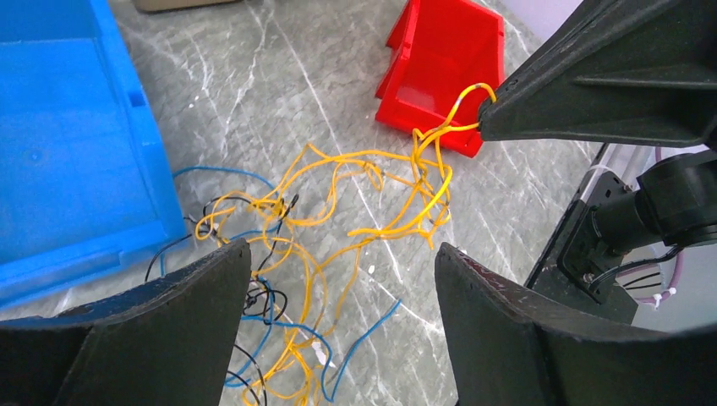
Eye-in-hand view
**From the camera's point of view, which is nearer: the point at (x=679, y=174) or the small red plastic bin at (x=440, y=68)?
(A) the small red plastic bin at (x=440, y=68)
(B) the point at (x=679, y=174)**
B

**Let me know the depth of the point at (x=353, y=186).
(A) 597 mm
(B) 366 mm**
B

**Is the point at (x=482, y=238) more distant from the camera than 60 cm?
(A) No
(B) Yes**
A

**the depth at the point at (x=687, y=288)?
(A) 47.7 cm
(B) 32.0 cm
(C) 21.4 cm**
A

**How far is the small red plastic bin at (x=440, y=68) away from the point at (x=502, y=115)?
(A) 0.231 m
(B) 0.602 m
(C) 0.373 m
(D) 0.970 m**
C

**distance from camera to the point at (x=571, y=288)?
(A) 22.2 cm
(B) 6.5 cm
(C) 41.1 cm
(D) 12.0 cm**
C

